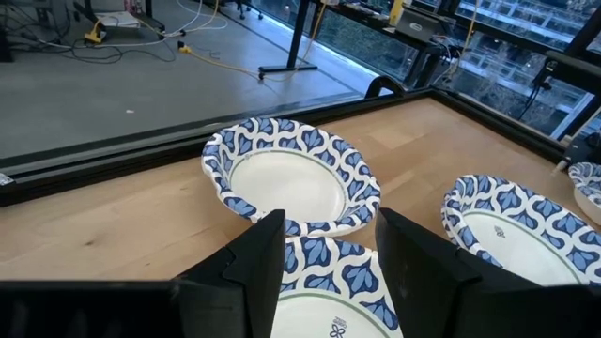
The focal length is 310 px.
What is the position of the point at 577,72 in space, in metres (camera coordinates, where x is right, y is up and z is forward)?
(0.843, 0.306, 0.927)

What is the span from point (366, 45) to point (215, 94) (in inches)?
73.63

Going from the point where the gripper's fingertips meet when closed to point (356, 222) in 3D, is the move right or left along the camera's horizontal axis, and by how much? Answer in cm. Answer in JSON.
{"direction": "right", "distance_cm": 3.7}

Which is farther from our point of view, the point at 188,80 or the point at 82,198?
the point at 188,80

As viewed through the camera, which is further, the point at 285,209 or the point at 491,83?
the point at 491,83

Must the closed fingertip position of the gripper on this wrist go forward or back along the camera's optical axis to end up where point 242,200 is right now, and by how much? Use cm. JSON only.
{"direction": "forward", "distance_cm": 14.3}

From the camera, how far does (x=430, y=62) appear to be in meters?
1.951

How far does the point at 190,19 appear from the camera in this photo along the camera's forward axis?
354.9 cm

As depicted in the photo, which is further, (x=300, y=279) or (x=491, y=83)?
(x=491, y=83)

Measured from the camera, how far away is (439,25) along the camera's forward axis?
175.7 centimetres

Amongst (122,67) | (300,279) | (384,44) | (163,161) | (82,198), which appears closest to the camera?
(300,279)

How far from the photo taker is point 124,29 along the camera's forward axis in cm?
287.0

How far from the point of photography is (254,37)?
3.592 meters

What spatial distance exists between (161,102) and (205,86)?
1.403 feet

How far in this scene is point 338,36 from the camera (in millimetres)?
3464

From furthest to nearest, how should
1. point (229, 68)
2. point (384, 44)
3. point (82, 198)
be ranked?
point (384, 44), point (229, 68), point (82, 198)

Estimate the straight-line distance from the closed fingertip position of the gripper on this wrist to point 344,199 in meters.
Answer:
0.233

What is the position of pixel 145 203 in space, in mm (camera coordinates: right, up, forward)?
(-151, -30, 288)

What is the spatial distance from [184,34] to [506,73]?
316.1 cm

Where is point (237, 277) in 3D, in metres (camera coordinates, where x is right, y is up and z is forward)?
(-0.013, -0.021, 0.061)

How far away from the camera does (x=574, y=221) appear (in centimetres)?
32.7

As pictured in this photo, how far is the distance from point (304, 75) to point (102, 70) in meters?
1.713

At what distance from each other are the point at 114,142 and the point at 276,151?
160.3cm

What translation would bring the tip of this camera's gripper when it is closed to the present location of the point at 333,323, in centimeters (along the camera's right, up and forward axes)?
(1.3, -9.6, 12.1)

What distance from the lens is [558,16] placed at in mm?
2498

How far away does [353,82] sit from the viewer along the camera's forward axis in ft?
10.478

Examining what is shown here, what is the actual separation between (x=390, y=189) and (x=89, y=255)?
33.0 centimetres
